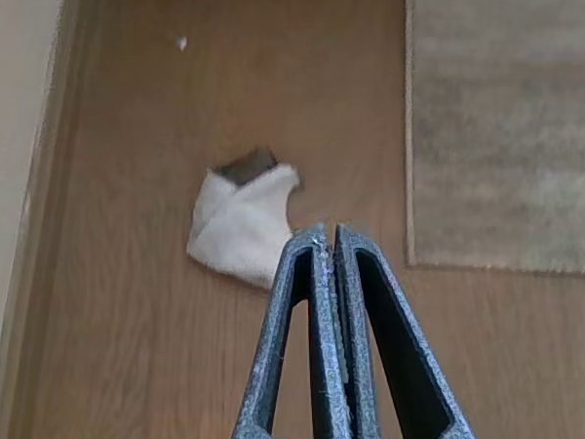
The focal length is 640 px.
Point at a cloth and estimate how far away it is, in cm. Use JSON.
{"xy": [241, 223], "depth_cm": 69.0}
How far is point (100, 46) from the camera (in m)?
0.796
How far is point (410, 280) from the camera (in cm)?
72.1
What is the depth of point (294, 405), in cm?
67.2
